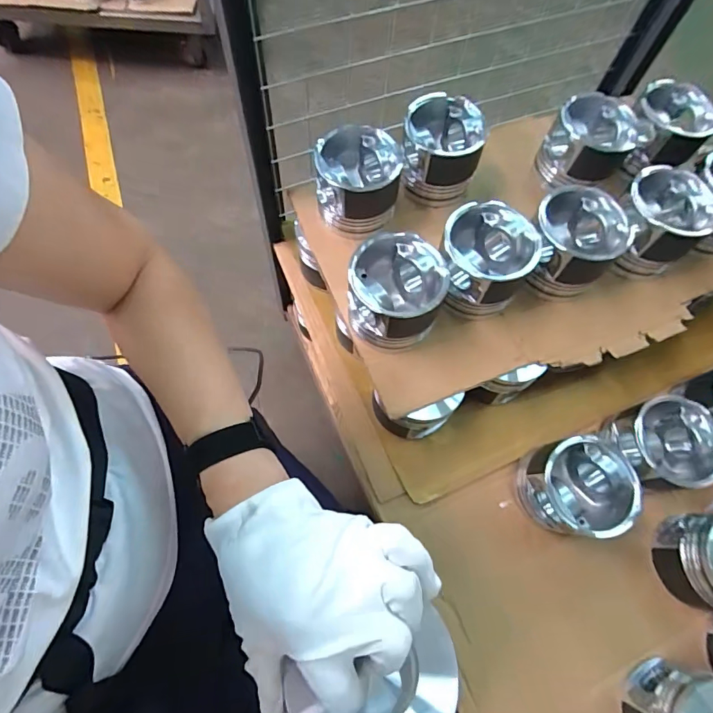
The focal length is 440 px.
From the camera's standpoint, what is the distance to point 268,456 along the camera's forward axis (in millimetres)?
307

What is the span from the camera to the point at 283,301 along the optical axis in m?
0.948

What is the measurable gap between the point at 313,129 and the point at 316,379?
450 mm

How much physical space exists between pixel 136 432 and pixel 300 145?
17.88 inches

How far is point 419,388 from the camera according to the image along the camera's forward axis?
1.788 feet

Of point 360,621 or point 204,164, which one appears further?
point 204,164

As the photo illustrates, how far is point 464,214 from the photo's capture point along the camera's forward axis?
54.8 cm

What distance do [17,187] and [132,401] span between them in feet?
0.748

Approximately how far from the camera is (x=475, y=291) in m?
0.542

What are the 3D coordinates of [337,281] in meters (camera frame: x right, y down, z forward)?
(-0.027, -0.106, 0.617)

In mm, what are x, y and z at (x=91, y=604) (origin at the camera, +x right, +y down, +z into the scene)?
(-181, 169, 300)

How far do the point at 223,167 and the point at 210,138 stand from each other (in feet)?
0.359

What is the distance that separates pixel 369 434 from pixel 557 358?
10.67 inches

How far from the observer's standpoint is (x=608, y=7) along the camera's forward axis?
656mm

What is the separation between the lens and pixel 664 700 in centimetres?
47.0

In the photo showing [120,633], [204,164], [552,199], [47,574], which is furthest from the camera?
[204,164]

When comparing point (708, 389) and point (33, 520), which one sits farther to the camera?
point (708, 389)

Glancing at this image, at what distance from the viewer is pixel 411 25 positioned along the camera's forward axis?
1.802 feet

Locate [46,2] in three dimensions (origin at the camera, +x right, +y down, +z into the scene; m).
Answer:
(-0.866, -0.988, 1.224)

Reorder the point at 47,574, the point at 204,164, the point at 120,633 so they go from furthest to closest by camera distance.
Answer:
the point at 204,164
the point at 120,633
the point at 47,574

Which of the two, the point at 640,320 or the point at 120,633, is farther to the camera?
the point at 640,320

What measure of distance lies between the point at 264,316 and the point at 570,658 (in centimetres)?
84.7

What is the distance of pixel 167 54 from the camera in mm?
1360
